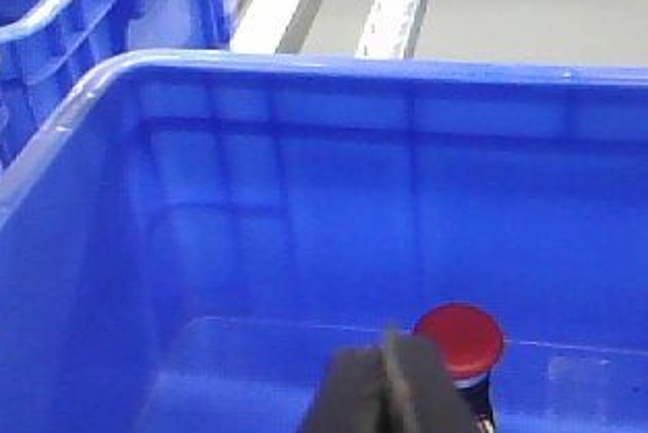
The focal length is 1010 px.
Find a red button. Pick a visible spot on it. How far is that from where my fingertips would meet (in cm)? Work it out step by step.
Where the fingertips would meet: pixel (384, 419), depth ≈ 11.7 cm
Red button: pixel (468, 336), depth ≈ 42.1 cm
Forward = object depth − fingertip depth = 42.1 − 11.7 = 30.4 cm
Right of the fingertips ≈ 3.7 cm
Down from the fingertips ≈ 4.8 cm
Total distance = √(forward² + right² + down²) = √(30.4² + 3.7² + 4.8²) = 31.0 cm
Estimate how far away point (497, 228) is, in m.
0.472
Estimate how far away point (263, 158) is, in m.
0.474
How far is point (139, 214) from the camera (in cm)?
48.3
